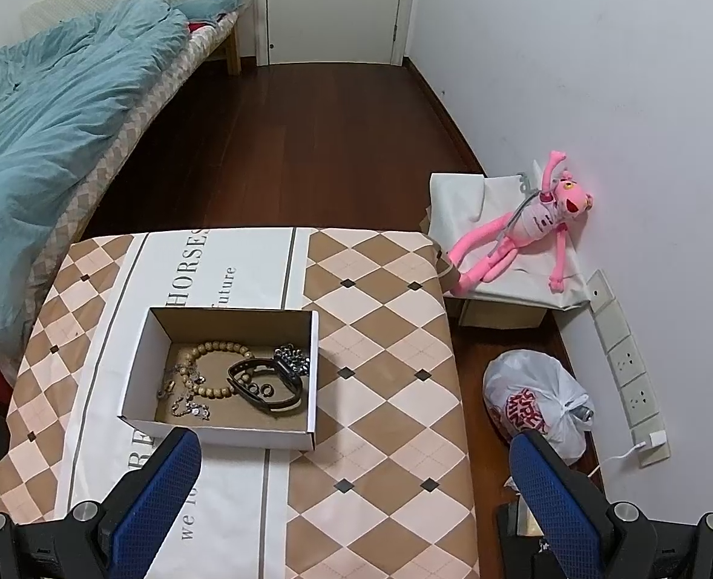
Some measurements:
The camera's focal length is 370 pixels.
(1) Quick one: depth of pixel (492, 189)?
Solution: It's about 97.4 cm away.
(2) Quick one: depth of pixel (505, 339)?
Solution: It's about 92.4 cm away.
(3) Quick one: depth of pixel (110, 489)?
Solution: It's about 28.1 cm away.
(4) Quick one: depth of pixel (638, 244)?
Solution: It's about 58.4 cm away.
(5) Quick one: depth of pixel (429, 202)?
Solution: It's about 127.7 cm away.
